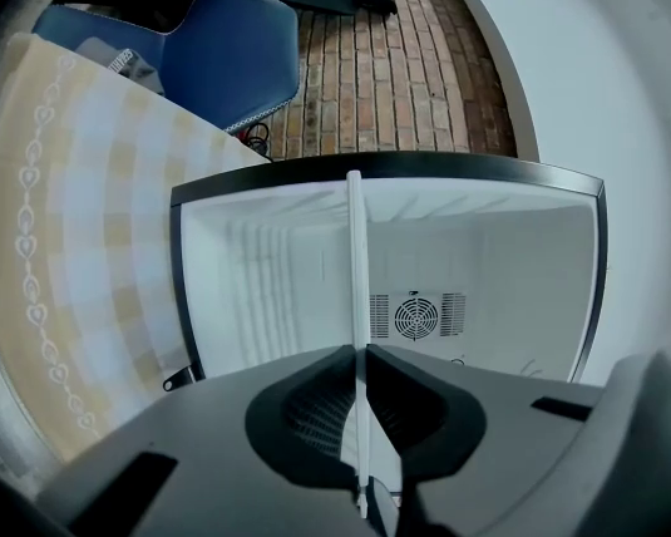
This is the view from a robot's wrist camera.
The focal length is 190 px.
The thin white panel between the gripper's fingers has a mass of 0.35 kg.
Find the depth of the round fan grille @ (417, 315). 0.336 meters
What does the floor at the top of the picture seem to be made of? It seems to be made of reddish-brown bricks.
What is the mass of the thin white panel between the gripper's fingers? The thin white panel has a mass of 0.35 kg.
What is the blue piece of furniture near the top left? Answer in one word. Chair
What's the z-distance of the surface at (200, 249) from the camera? 0.184 meters
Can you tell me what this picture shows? A gripper with black fingers holds a thin white panel over an open white bin with a dark rim, beside a checkered tablecloth and a blue seat on a brick floor.
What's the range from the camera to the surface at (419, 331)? 0.340 meters
